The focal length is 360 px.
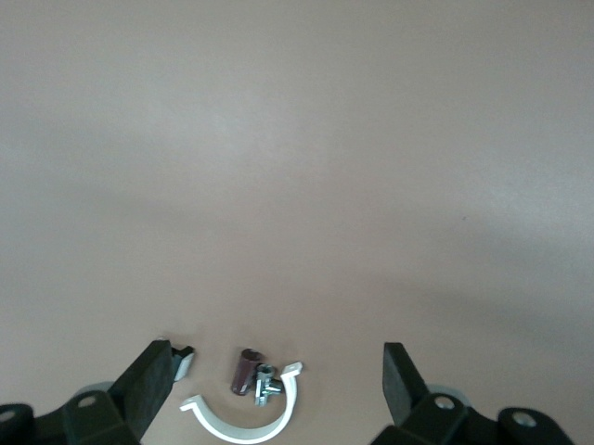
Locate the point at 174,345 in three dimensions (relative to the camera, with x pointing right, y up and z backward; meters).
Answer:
(-0.194, -0.184, -0.553)

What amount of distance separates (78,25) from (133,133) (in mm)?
168

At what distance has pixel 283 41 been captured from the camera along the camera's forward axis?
46.6 cm

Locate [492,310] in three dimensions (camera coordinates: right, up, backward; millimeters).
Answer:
(256, -112, -476)

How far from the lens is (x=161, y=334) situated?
1.815 ft

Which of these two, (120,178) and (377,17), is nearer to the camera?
(377,17)

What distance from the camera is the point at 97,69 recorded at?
1.665ft

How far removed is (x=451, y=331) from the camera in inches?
19.21

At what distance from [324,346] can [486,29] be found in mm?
462

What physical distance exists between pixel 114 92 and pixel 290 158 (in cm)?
27.1

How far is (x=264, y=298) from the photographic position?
0.521 m

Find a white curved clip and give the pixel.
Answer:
(248,435)

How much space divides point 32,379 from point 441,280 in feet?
2.221

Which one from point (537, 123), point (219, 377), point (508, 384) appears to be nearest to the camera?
point (537, 123)

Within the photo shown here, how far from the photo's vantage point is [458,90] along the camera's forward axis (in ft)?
1.457

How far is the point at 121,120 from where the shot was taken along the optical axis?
0.513 m

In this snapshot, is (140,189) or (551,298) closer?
(551,298)

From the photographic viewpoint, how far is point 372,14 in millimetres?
447
